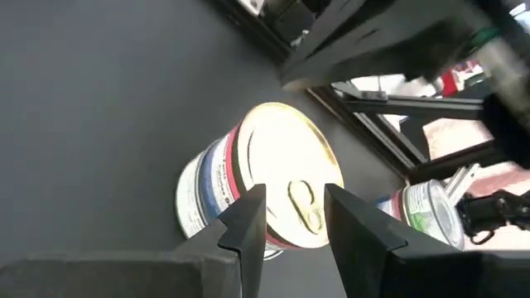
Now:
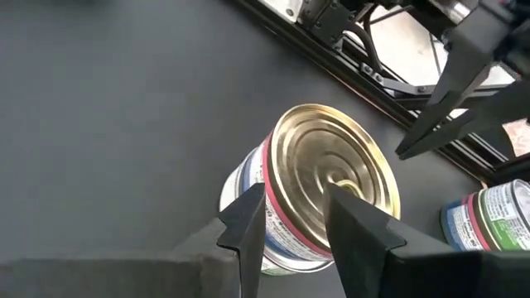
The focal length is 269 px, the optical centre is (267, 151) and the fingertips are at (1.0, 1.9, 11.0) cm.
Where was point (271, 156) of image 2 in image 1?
[236, 152]
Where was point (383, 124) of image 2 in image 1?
[332, 123]
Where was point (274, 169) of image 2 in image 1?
[240, 164]
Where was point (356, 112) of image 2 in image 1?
[309, 111]
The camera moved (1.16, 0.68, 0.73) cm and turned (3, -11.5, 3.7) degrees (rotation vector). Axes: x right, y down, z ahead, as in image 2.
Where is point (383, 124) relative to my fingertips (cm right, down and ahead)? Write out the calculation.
Same point in image 1: (332, 123)
Lens distortion: small
Corrected for the turn = (332, 123) rotated by (-3, 11.5, -3.7) degrees = (391, 129)
Parallax in x = 391 - 383 = 8 px, too small to triangulate
Depth by eye ≈ 33.0 cm
Right of the camera = (x - centre x) · depth / focal length = (383 - 267) · 33.0 / 269 = 14.2 cm
Down from the camera = (y - centre y) · depth / focal length = (124 - 151) · 33.0 / 269 = -3.3 cm
From the fingertips = (right, down, depth) - fingertips = (14.2, -3.3, 33.0) - (1.0, 1.9, 11.0) = (13.2, -5.2, 22.0) cm
Between the fingers? no
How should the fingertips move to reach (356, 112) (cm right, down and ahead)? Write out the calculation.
Same point in image 1: (309, 111)
Lens distortion: small
Corrected for the turn = (309, 111) rotated by (-3, 11.5, -3.7) degrees = (364, 119)
Parallax in x = 364 - 356 = 8 px, too small to triangulate
Depth by eye ≈ 31.2 cm
Right of the camera = (x - centre x) · depth / focal length = (356 - 267) · 31.2 / 269 = 10.3 cm
Down from the camera = (y - centre y) · depth / focal length = (112 - 151) · 31.2 / 269 = -4.5 cm
From the fingertips = (right, down, depth) - fingertips = (10.3, -4.5, 31.2) - (1.0, 1.9, 11.0) = (9.3, -6.4, 20.2) cm
Between the fingers? no
